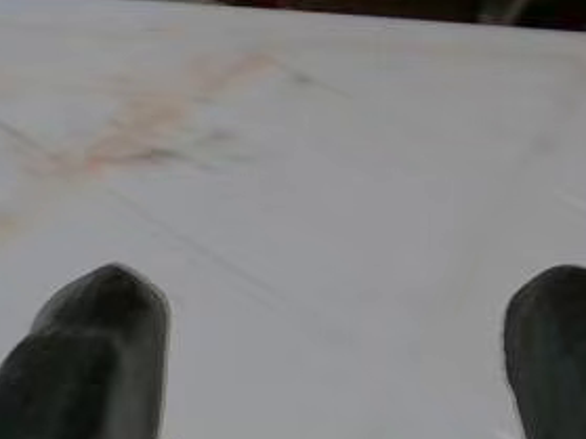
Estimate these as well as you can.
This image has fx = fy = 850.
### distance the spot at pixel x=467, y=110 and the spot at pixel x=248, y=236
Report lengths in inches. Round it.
5 inches

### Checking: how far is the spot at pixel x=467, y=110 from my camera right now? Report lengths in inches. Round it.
13 inches

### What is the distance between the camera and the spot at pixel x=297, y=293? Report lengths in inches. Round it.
9 inches

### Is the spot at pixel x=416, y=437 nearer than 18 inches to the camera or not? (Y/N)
Y

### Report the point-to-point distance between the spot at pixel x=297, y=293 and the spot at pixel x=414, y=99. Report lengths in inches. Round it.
5 inches

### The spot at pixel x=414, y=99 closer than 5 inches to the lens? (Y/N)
N

